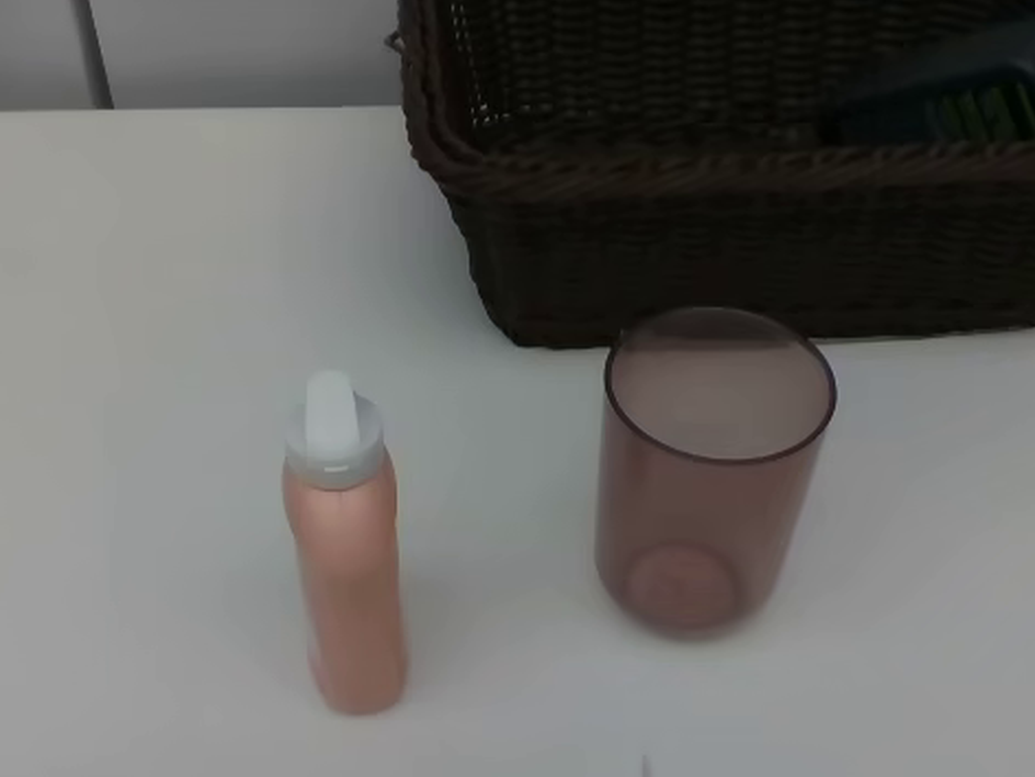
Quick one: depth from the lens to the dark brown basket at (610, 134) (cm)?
64.7
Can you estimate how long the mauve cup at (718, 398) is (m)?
0.106
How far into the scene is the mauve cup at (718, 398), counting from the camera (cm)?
44.0
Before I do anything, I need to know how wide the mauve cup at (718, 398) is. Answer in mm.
62
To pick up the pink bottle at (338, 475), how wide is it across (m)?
0.029
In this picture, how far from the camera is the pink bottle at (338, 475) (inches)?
14.6
